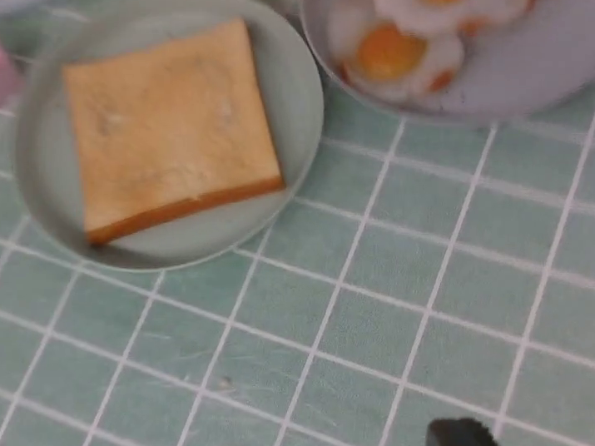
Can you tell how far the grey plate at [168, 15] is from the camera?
20 inches

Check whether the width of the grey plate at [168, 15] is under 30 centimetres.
Yes

